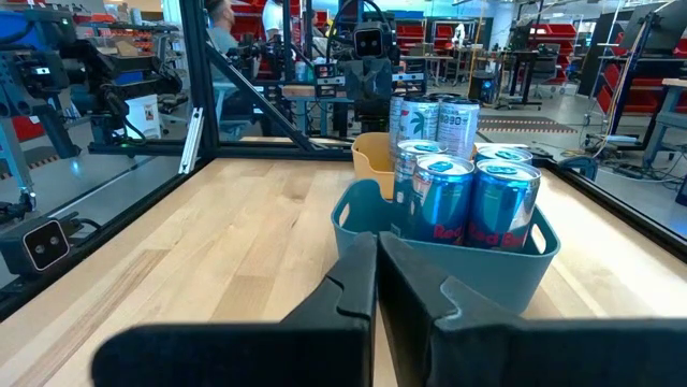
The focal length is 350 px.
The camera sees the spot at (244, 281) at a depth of 377 millimeters.
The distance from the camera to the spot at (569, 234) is 476 millimeters.
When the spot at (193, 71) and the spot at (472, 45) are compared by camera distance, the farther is the spot at (472, 45).
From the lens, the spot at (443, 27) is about 4723 millimeters away.
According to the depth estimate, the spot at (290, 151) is 774 millimeters from the camera.
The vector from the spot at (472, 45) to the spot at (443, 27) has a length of 483 millimeters.
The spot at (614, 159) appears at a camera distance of 3548 millimeters.
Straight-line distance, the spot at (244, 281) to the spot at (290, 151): 440 millimeters.
